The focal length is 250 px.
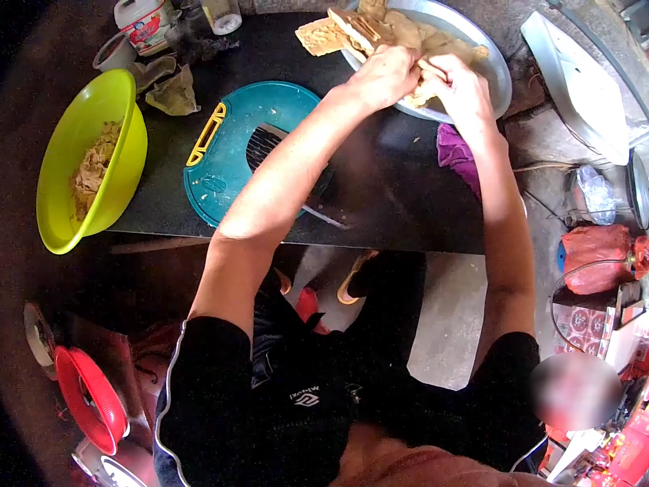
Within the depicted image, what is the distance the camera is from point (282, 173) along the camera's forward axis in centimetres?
25.0

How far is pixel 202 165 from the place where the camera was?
41.0cm

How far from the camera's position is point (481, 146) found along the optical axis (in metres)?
0.236

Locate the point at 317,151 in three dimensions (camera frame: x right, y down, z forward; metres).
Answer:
(-0.009, -0.096, 0.251)

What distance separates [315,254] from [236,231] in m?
0.785

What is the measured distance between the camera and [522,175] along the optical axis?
1.084 metres

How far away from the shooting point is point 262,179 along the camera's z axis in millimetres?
254

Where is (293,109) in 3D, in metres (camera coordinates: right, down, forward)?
(-0.064, -0.251, 0.421)

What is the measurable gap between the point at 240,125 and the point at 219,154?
2.63 inches

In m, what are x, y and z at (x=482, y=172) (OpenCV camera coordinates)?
(0.192, -0.088, 0.252)

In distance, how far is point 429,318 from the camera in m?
1.055

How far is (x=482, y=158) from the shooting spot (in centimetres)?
24.2

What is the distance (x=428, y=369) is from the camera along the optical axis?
1.034 metres

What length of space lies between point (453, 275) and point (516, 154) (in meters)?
0.832

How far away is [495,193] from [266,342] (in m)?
0.495

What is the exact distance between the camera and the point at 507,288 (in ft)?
0.807
